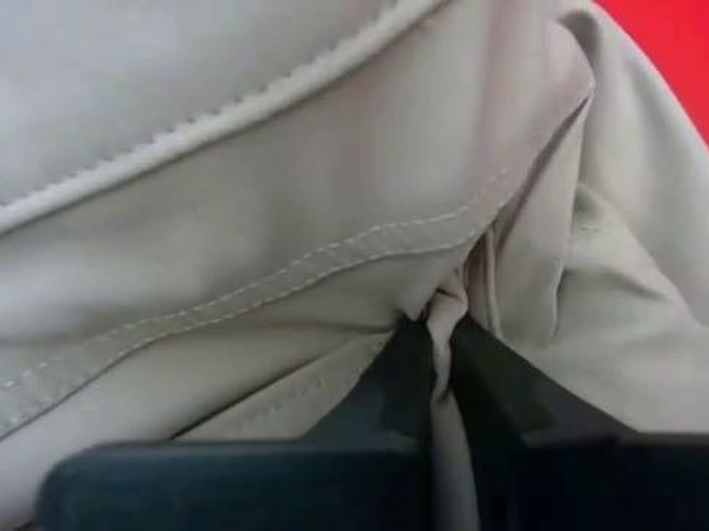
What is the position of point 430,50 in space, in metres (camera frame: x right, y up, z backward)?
(0.017, 0.048, -0.105)

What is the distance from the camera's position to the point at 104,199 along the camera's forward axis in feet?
0.34

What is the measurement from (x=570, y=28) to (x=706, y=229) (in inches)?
2.49

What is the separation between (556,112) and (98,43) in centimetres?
10.3

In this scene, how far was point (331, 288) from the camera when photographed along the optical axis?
0.10 meters

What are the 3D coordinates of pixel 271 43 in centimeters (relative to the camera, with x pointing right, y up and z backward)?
(-1.7, 4.6, -10.1)

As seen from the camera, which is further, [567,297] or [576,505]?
[567,297]

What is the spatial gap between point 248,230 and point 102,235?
30mm

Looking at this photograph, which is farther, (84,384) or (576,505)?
(84,384)

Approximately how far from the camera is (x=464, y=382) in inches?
3.25

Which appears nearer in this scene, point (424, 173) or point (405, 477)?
point (405, 477)

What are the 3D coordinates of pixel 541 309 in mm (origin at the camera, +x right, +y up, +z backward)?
(44, -10, -108)

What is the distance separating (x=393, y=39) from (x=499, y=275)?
5.8 centimetres

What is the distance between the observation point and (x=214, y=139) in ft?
0.33

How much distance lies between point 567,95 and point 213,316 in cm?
9.9

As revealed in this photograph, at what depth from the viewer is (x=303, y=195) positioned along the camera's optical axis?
10.6 cm

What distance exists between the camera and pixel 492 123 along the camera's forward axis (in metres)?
0.11

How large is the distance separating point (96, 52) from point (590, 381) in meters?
0.13

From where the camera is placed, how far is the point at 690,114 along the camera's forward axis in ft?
0.48

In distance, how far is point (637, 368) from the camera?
0.11m

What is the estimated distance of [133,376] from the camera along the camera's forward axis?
0.346 ft
